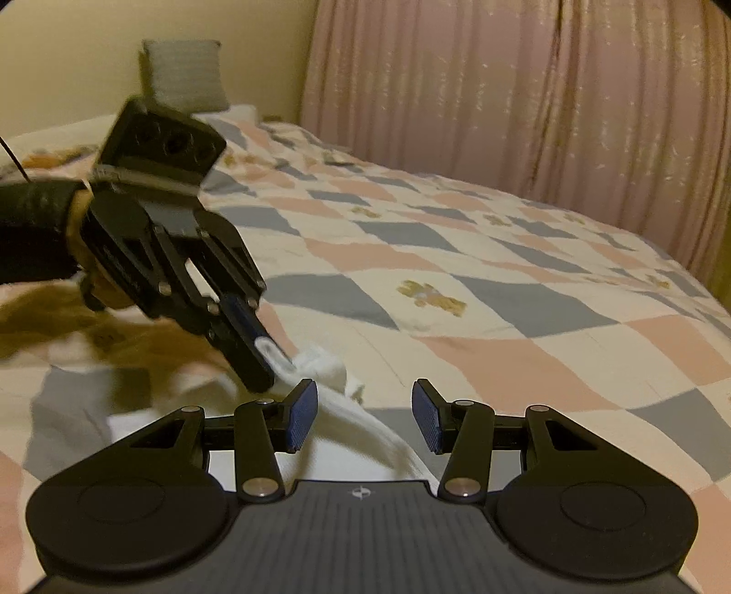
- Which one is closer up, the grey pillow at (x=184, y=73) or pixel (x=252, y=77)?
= grey pillow at (x=184, y=73)
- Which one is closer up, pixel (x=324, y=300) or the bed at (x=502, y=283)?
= pixel (x=324, y=300)
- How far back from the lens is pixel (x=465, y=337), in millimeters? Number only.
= 350
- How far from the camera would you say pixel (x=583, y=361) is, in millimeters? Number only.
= 317
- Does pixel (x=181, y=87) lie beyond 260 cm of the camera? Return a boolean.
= false
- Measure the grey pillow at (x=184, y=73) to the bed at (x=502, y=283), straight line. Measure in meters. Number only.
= 1.557
